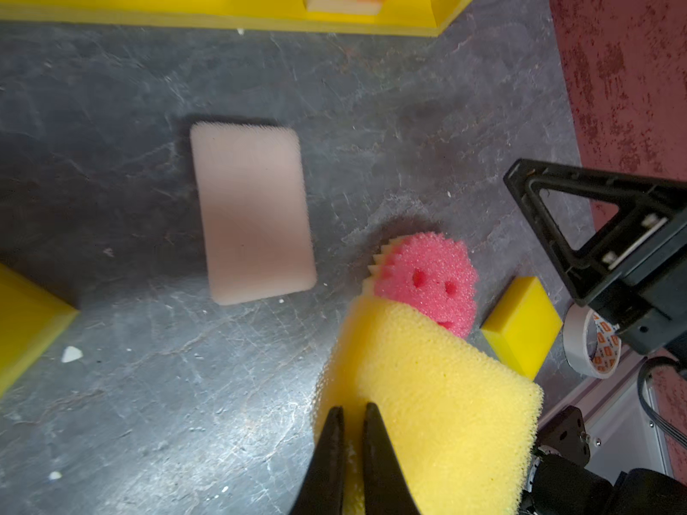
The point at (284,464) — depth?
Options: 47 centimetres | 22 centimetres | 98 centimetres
22 centimetres
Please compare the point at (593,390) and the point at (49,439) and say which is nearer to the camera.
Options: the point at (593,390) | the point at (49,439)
the point at (49,439)
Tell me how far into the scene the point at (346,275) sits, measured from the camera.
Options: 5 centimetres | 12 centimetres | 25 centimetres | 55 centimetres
25 centimetres
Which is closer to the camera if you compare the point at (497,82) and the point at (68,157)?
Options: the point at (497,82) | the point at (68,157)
the point at (68,157)
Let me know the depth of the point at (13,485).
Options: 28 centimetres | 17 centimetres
17 centimetres
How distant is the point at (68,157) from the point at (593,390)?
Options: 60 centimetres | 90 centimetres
60 centimetres
